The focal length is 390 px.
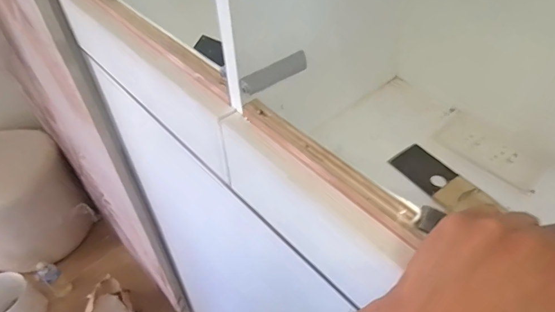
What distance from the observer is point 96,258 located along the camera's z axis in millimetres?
1706

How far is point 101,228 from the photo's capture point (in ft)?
5.727

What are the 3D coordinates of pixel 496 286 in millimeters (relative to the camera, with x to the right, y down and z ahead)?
(124, 73, 210)

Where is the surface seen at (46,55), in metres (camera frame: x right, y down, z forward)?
(-0.563, -0.248, 0.990)

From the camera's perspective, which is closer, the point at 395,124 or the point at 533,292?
the point at 533,292

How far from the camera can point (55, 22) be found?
66.4 cm

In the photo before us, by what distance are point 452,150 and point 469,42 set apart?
0.149 m

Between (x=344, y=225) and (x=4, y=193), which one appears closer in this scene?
(x=344, y=225)

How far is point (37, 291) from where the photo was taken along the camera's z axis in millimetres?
1558

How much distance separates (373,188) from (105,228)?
168.4 centimetres

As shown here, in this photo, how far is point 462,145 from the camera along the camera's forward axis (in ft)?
1.521

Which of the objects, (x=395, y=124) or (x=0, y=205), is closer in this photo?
(x=395, y=124)

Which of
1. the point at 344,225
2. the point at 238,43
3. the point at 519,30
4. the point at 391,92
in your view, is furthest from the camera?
the point at 391,92

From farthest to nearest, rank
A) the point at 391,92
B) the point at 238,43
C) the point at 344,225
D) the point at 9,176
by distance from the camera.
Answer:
1. the point at 9,176
2. the point at 391,92
3. the point at 238,43
4. the point at 344,225

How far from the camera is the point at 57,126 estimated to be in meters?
1.202

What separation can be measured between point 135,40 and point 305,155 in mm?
490

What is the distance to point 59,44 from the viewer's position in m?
0.685

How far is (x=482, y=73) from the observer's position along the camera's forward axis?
49.2 cm

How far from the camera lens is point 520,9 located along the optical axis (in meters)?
0.437

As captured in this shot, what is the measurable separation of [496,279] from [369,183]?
0.115 metres

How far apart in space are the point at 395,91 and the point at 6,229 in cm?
167.0

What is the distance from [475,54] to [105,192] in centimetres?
124.4

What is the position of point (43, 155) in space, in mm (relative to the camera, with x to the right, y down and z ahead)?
(-845, -4, 1468)
